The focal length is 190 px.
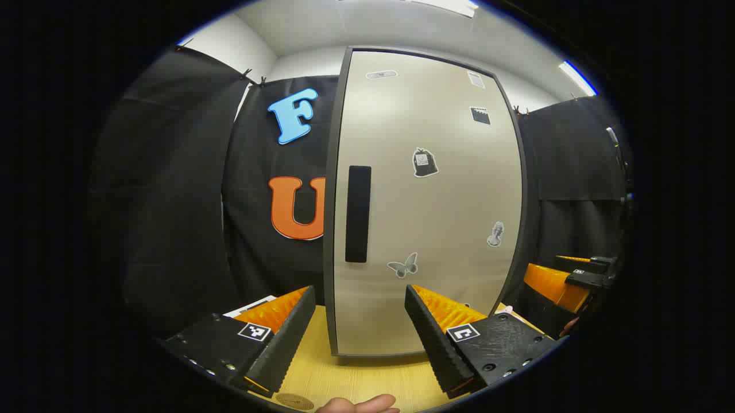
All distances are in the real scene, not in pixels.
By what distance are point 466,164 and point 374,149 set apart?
0.154 m

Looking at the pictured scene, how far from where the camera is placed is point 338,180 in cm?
26.0

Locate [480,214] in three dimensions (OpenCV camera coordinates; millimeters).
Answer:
(193, 11, 264)

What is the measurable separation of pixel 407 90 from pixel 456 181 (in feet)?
0.667

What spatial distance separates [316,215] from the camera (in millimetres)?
718

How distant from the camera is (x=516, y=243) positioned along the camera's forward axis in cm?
26.5

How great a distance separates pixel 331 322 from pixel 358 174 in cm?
29.3

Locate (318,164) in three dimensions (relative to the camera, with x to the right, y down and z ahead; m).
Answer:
(-0.193, -0.215, 0.739)

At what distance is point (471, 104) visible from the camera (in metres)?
0.261

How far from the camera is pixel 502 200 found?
0.263 meters

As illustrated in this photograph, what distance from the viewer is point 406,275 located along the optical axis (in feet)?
0.872

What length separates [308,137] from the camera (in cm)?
74.7

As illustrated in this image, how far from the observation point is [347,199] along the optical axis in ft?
0.855

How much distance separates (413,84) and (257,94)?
3.085 feet

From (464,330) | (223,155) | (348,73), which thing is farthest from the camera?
(223,155)

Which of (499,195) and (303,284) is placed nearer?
(499,195)

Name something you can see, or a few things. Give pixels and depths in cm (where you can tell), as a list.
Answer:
- tall beige cabinet [428,201]: 26.2 cm
- yellow table [367,378]
- black vertical handle [358,213]: 26.1 cm
- round coaster [294,400]

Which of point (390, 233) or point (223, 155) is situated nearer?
point (390, 233)
